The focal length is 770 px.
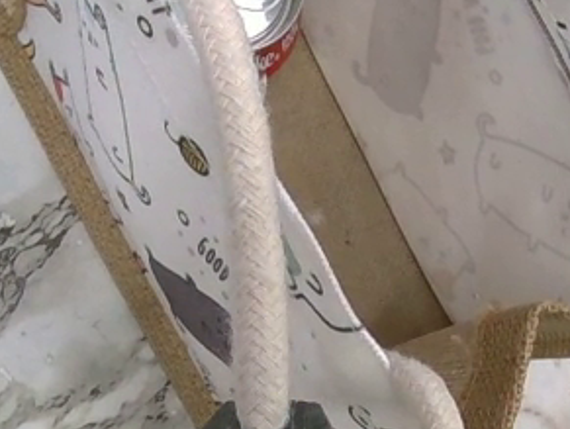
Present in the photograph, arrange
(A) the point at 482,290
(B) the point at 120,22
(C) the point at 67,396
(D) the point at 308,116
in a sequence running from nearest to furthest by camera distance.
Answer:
(B) the point at 120,22 → (C) the point at 67,396 → (A) the point at 482,290 → (D) the point at 308,116

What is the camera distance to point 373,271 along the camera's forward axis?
355mm

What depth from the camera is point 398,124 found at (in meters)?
0.34

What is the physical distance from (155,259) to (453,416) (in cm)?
14.3

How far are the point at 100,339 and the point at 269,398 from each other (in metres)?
0.20

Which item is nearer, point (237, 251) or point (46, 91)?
point (237, 251)

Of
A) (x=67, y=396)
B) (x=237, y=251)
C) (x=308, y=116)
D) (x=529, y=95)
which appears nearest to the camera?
(x=237, y=251)

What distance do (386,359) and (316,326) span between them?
0.02m

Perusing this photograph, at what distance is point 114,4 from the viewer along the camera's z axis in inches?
8.16

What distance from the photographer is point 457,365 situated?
0.23 m

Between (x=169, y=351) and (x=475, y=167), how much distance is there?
14.1 centimetres

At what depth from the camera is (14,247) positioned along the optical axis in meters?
0.30

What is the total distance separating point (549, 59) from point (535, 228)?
62 mm

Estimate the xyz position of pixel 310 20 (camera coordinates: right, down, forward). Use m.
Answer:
(0.011, -0.084, 0.353)

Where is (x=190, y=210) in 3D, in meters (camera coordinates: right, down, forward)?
(-0.027, -0.001, 0.224)

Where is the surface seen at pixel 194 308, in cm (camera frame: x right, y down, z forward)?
(-3.1, 3.3, 26.4)

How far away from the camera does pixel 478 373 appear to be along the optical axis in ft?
0.69

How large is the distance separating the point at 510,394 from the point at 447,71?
0.474 ft

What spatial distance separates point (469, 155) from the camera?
0.31 metres

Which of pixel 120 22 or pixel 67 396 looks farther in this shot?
pixel 67 396

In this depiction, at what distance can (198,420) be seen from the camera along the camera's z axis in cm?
30.8

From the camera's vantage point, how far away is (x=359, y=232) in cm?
35.7

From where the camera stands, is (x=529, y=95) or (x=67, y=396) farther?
(x=67, y=396)
